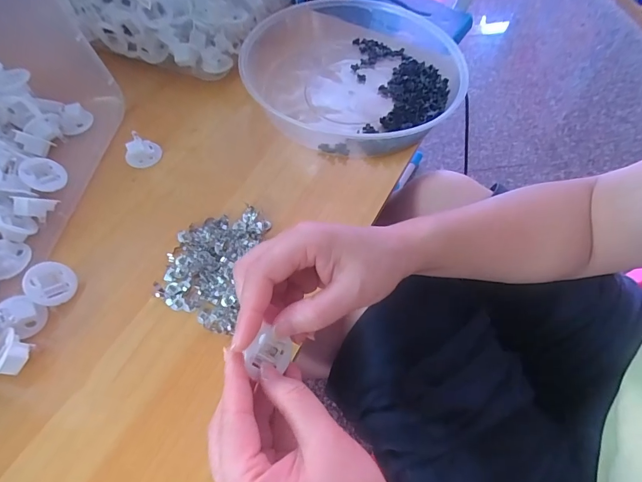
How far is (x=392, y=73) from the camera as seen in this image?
1.566 feet

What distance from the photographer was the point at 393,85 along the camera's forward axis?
46.1 cm

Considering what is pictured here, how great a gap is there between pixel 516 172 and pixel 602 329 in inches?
38.56

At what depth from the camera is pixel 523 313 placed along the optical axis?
35.0 cm

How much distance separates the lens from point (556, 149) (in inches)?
53.51

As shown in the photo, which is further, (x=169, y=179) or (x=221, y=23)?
(x=221, y=23)

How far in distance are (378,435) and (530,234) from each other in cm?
20.6

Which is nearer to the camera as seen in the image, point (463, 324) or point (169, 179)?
point (463, 324)

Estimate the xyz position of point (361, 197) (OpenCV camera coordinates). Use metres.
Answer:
(0.040, -0.041, 0.371)

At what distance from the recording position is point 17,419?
0.267 m

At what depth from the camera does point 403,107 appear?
42.0cm

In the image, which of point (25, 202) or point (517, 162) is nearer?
point (25, 202)

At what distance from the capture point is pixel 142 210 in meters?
0.363

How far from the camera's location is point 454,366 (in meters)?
0.286

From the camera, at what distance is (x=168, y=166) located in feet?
1.282

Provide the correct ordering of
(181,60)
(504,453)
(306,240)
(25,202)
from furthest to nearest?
1. (181,60)
2. (25,202)
3. (504,453)
4. (306,240)

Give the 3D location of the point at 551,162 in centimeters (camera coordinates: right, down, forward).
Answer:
(78.7, -26.6, 129.8)

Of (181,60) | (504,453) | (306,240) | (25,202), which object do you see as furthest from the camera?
(181,60)

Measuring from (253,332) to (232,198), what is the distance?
187 millimetres

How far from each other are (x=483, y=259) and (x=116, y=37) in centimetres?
47.4

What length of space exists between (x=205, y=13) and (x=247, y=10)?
60mm

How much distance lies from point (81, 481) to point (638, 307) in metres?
0.501

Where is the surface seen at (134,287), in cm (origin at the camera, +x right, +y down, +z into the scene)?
(-15.1, 3.9, 31.3)
